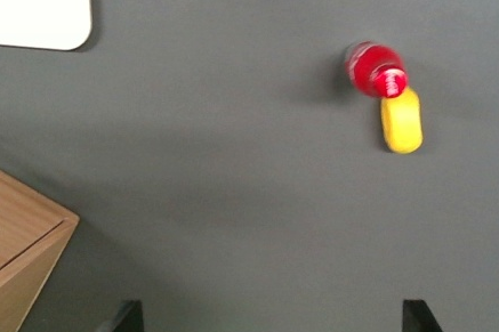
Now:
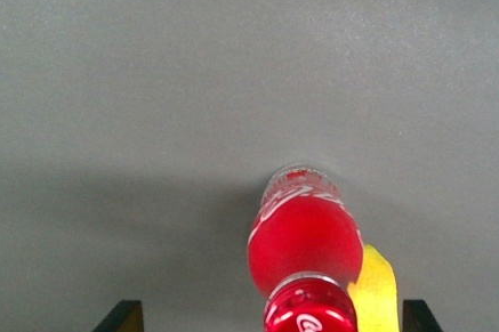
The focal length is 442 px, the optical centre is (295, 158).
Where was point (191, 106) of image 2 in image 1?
[303, 10]
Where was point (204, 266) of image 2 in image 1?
[312, 101]
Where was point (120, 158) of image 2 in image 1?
[264, 41]
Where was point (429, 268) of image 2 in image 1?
[437, 98]
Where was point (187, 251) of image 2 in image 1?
[302, 93]
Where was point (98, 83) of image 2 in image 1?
out of view
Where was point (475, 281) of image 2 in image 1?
[463, 104]
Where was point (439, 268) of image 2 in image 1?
[442, 97]
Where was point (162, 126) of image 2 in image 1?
[287, 21]
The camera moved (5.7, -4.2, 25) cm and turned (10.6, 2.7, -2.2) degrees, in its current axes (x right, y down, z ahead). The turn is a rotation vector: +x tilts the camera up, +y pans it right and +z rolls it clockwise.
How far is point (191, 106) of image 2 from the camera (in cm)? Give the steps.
In image 1: (303, 10)
Lens distortion: small
With the camera's turn undone = (303, 10) rotated by (-10.6, -2.7, 2.2) degrees = (286, 97)
Shift in x = 286 − 191 = 95 px
Pixels from centre = 286 − 295 = -9 px
Depth = (focal length × move right − pixels from centre × move ahead) ÷ shift = (442 × 5.7 − (-9) × 25) ÷ 95 = (2519.4 − (-225)) ÷ 95 = 2744.4 ÷ 95 = 28.9 cm
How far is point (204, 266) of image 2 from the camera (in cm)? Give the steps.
In image 1: (312, 101)
Lens distortion: small
With the camera's turn undone = (312, 101) rotated by (-10.6, -2.7, 2.2) degrees = (292, 183)
Shift in x = 292 − 204 = 88 px
Pixels from centre = 292 − 295 = -3 px
Depth = (focal length × move right − pixels from centre × move ahead) ÷ shift = (442 × 5.7 − (-3) × 25) ÷ 88 = (2519.4 − (-75)) ÷ 88 = 2594.4 ÷ 88 = 29.5 cm
